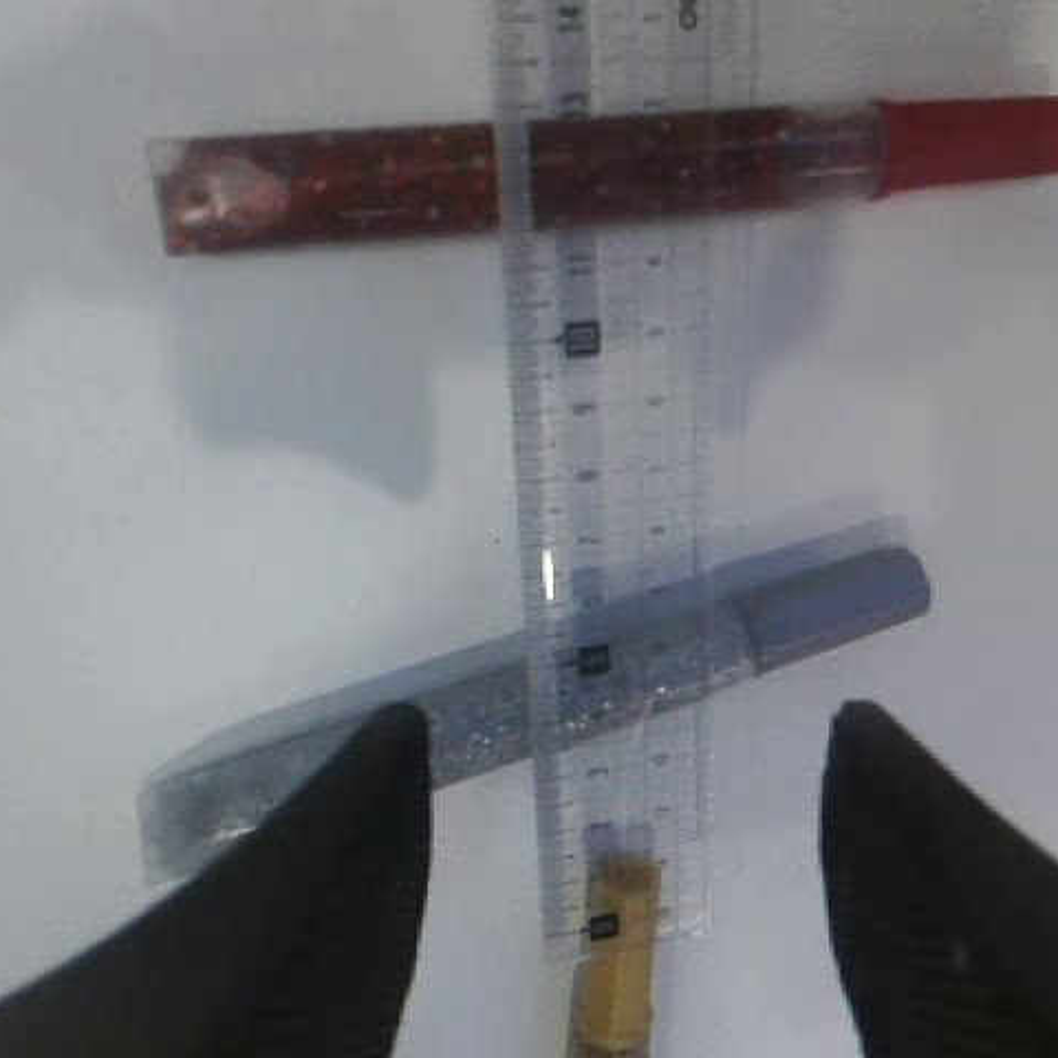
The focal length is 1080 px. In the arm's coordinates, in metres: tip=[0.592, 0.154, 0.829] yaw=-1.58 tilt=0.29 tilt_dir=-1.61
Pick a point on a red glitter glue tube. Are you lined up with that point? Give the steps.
Red glitter glue tube: at (287, 188)
Going straight down, the gripper lands at: (519, 560)
Error right in the picture: about -0.030 m
Error up in the picture: about 0.059 m
Picture right, in the arm's axes = (cos(yaw), sin(yaw)) = (cos(-1.58), sin(-1.58)) = (-0.009, -1.000)
Picture up, in the arm's axes = (-sin(yaw), cos(yaw)) = (1.000, -0.009)
Move = error right * picture right + error up * picture up = -0.030 * (-0.009, -1.000) + 0.059 * (1.000, -0.009) = (0.059, 0.029) m
Goal = tip + move = (0.592, 0.154) + (0.059, 0.029) = (0.651, 0.183) m
Length of the move = sqrt(0.059^2 + 0.029^2) = 0.066 m
Lined up (within 0.02 m)? 0.066 >= 0.02, so no
